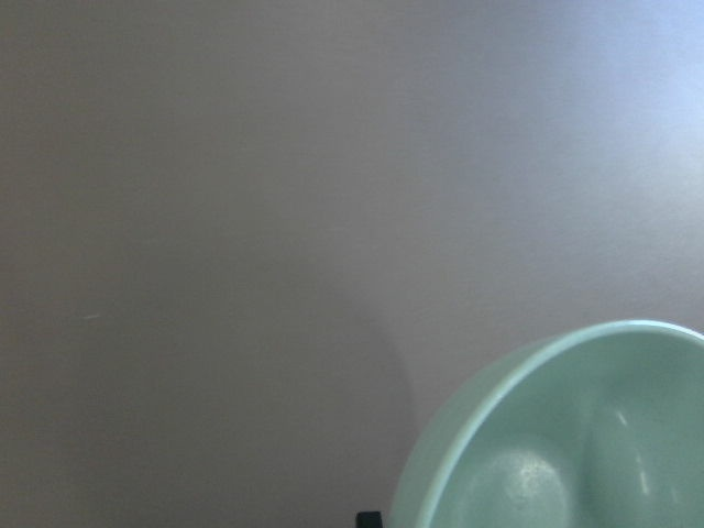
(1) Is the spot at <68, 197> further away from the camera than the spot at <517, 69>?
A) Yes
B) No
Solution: B
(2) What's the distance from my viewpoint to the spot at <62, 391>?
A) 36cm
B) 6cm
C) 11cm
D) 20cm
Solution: D
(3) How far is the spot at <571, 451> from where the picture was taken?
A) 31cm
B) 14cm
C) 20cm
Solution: C
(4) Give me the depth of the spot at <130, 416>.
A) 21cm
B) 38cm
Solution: A
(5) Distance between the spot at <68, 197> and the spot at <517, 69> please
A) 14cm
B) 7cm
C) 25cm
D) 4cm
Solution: C
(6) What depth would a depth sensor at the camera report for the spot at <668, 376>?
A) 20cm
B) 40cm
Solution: A
